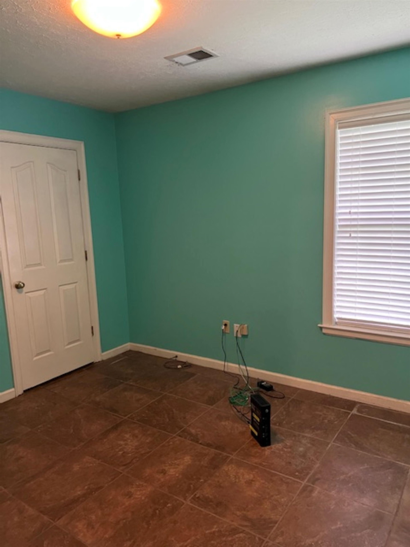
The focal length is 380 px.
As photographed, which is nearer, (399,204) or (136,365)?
(399,204)

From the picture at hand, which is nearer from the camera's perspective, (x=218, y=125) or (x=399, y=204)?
(x=399, y=204)

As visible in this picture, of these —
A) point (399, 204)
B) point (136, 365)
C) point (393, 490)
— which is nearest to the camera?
point (393, 490)

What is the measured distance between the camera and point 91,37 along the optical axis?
84.9 inches

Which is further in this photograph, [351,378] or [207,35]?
[351,378]

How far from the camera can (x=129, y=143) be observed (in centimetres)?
388

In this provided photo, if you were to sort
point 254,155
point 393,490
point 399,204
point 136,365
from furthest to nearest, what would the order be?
point 136,365 → point 254,155 → point 399,204 → point 393,490

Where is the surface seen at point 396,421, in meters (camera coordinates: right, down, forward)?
(1.32, 1.02, 2.63)

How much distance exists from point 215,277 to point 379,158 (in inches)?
65.2

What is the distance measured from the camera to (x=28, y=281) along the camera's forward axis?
10.7ft

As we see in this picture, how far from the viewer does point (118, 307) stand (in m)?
4.16

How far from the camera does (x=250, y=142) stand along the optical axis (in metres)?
3.15

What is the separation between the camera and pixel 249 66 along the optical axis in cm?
272

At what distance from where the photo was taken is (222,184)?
3.35 m

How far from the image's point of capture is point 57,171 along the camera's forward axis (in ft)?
11.3

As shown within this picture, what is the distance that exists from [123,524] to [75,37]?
2.59m

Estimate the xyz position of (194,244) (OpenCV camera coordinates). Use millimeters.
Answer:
(-98, -278, 3625)

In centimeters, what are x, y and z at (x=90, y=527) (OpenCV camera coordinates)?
(-55, 122, 183)

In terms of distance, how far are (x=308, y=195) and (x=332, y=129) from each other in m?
0.49

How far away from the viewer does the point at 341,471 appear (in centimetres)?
218

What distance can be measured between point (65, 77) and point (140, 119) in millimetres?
1044

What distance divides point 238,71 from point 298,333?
208 centimetres

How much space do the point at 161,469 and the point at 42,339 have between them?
5.80 feet
